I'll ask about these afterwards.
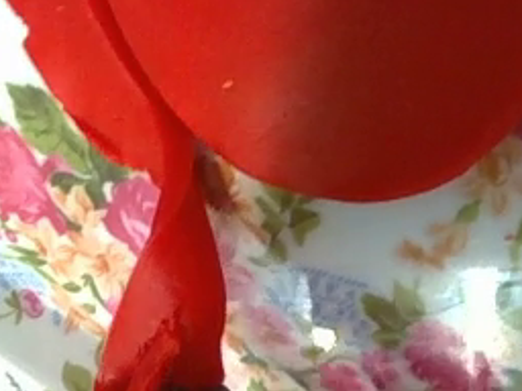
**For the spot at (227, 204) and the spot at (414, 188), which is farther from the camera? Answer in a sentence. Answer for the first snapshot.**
I'd go with the spot at (227, 204).

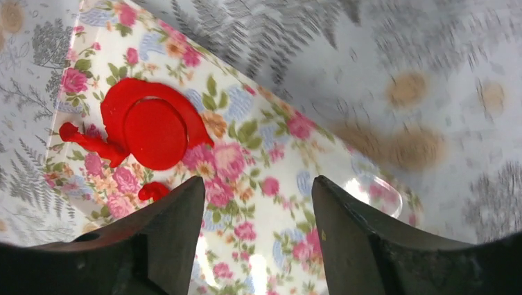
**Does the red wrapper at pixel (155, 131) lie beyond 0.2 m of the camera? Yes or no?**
Yes

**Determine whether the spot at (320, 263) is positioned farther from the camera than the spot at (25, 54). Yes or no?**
No

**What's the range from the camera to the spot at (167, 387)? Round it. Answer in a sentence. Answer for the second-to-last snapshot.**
Its depth is about 0.14 m.

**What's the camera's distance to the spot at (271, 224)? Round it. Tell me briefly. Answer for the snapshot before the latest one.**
Roughly 0.14 m from the viewpoint.

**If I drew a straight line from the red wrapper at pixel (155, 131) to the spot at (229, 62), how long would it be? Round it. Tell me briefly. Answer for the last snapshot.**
Just about 0.09 m.

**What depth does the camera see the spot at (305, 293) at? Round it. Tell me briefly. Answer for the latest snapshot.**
Maybe 0.25 m.

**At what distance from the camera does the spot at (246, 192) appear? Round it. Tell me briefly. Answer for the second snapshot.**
Looks like 0.24 m.

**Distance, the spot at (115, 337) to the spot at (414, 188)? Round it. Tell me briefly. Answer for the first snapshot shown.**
approx 0.06 m

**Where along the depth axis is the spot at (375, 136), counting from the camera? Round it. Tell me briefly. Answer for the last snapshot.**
Close to 0.20 m.

